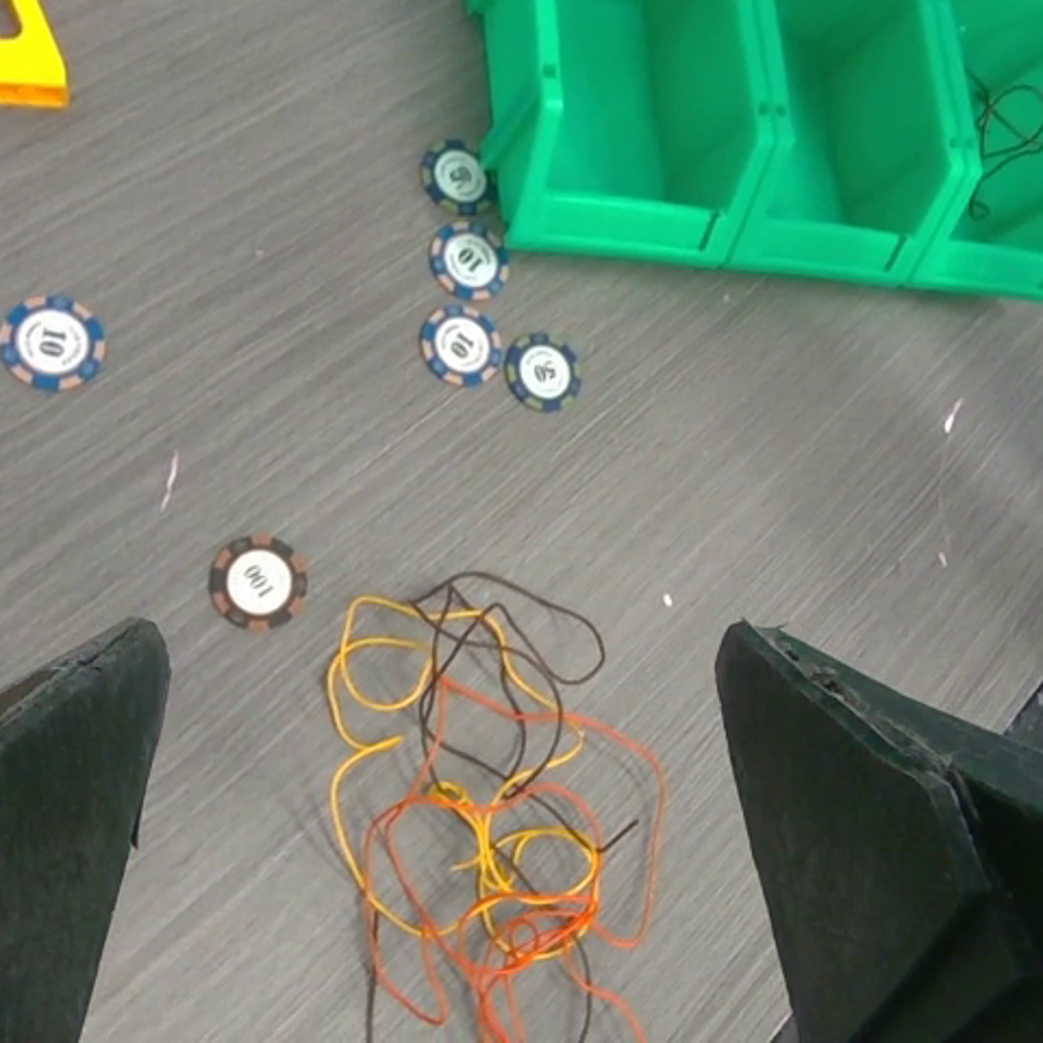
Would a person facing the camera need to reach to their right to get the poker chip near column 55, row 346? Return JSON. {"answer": "yes"}
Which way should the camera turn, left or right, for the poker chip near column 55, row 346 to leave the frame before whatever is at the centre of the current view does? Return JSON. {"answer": "right"}
